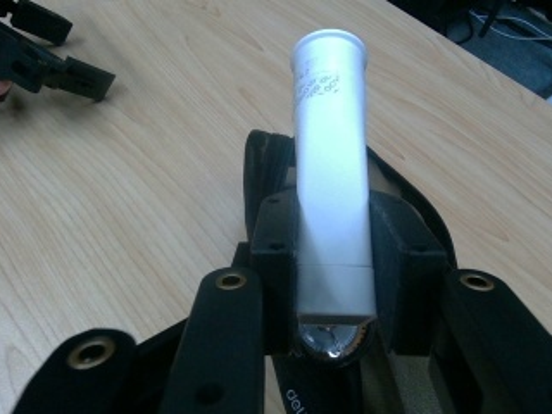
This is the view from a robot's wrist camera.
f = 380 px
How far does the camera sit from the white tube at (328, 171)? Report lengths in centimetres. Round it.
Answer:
10 centimetres or so.
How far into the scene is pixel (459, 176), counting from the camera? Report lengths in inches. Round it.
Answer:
Around 12 inches.
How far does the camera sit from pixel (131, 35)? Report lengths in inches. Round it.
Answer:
It's roughly 14 inches from the lens.
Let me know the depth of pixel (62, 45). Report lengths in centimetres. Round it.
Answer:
Roughly 35 centimetres.
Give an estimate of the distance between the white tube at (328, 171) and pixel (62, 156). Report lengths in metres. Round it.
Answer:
I get 0.24 metres.
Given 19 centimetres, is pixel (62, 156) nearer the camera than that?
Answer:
no
